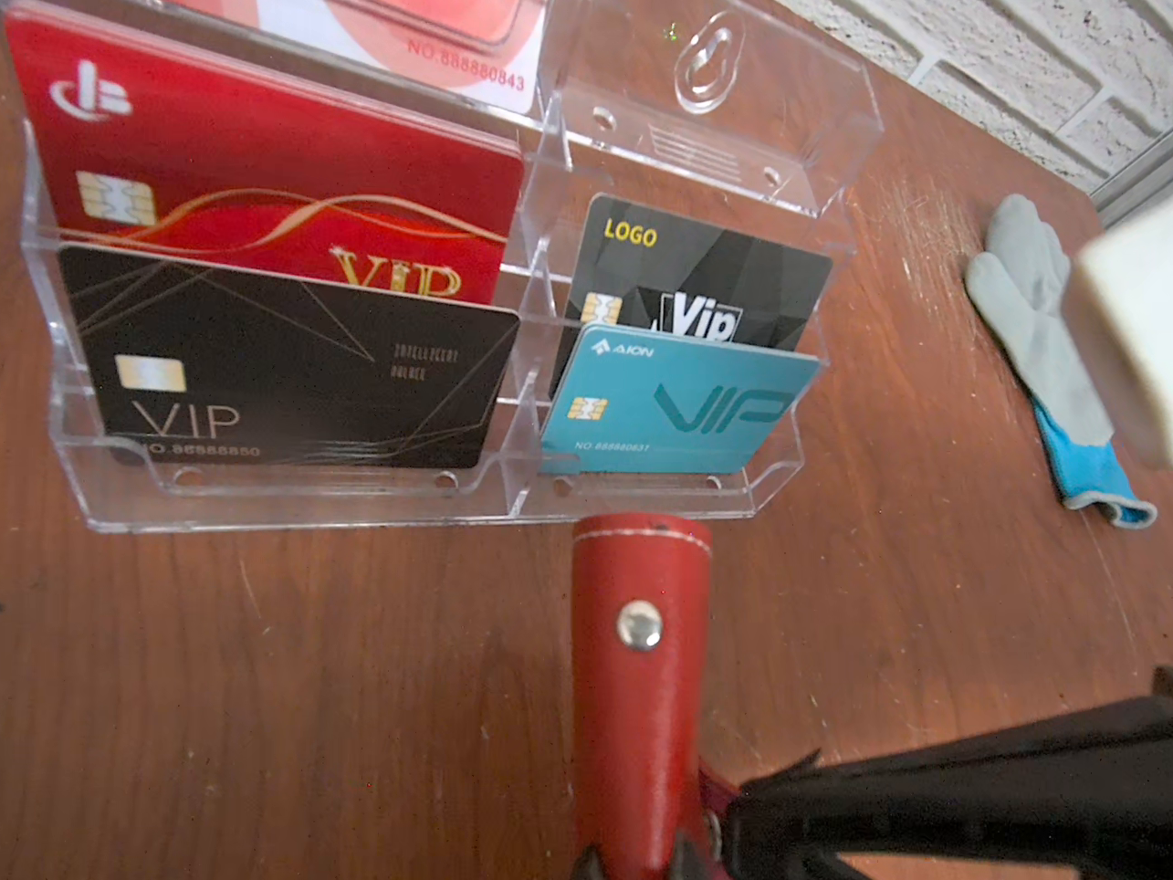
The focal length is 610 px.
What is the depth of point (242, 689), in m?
0.14
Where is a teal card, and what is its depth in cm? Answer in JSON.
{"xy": [664, 401], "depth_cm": 19.0}
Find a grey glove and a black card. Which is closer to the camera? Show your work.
Grey glove: pixel (1016, 279), depth ~ 41.2 cm
Black card: pixel (244, 367), depth ~ 13.6 cm
Depths: 13.6 < 41.2
Closer to the camera: black card
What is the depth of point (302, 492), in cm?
16.2
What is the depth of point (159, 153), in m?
0.11
